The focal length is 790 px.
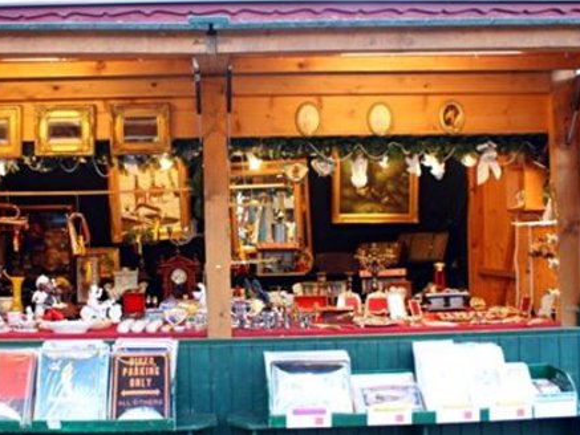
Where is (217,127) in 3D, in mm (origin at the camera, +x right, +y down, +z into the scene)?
(-462, -566, 4977)

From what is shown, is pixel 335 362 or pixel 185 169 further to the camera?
pixel 185 169

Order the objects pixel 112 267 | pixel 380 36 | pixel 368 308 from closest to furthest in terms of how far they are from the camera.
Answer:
pixel 380 36 < pixel 368 308 < pixel 112 267

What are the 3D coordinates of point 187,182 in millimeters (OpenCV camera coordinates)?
(-883, -304, 6780)

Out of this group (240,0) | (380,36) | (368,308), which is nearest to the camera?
(380,36)

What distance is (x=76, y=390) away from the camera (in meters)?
4.52

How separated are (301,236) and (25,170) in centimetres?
274

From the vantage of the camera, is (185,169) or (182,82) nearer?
(182,82)

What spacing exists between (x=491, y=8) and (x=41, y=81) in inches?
120

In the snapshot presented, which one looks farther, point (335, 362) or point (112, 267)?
point (112, 267)

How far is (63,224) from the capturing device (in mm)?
7536

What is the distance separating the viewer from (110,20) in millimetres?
4982

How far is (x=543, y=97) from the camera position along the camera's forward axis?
5717 millimetres

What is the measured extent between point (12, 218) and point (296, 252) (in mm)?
2739

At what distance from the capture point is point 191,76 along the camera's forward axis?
5339 mm

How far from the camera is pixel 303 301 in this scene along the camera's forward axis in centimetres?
643

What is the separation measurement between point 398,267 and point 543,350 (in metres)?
2.74

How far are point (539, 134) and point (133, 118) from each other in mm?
2856

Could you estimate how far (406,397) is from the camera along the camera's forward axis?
4753 mm

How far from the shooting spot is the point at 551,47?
4512 mm

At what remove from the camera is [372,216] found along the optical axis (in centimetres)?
785

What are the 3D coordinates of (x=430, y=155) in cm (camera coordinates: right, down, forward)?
(100, -44, 576)

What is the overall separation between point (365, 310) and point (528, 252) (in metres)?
1.50
